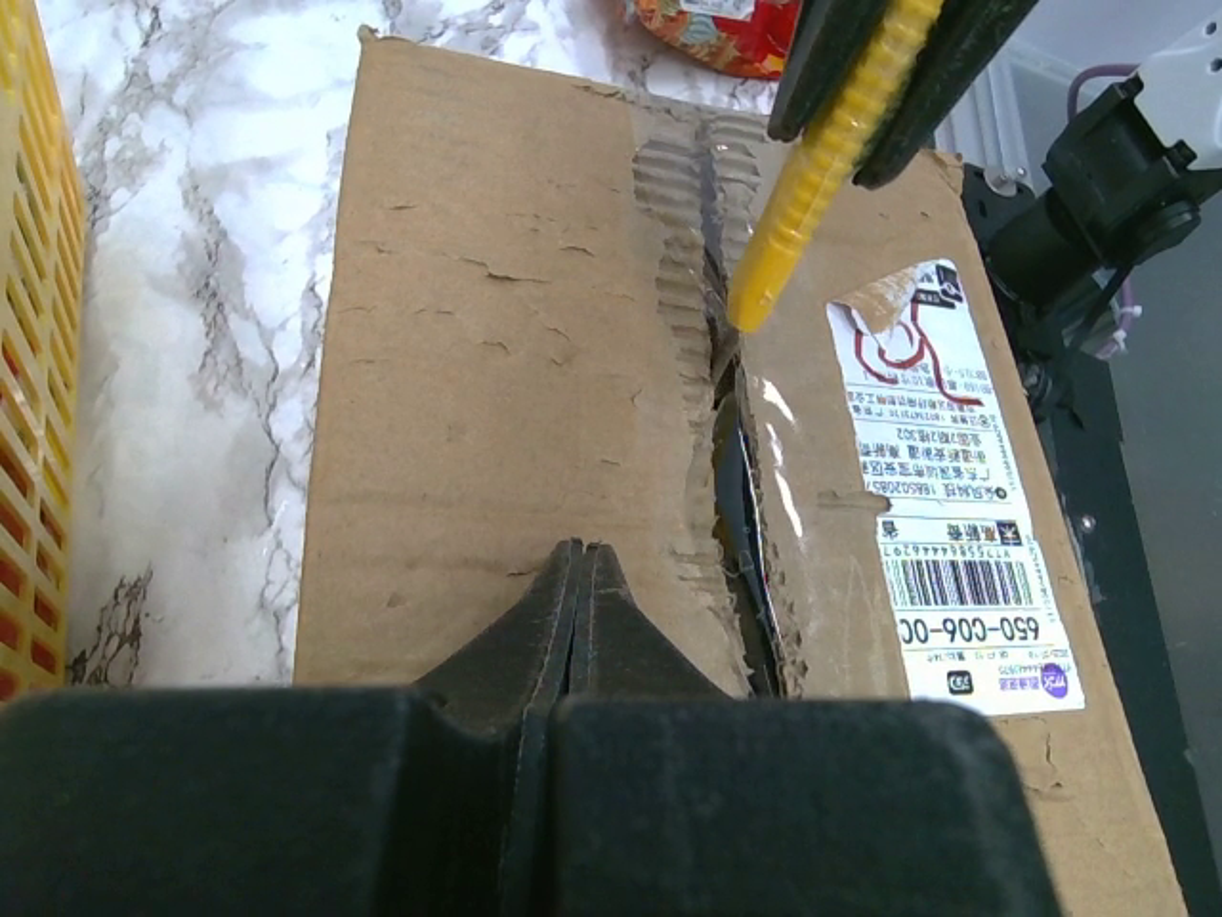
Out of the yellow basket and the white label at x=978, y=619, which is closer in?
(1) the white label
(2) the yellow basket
(1) the white label
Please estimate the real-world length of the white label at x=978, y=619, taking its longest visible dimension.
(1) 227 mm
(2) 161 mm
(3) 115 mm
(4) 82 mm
(3) 115 mm
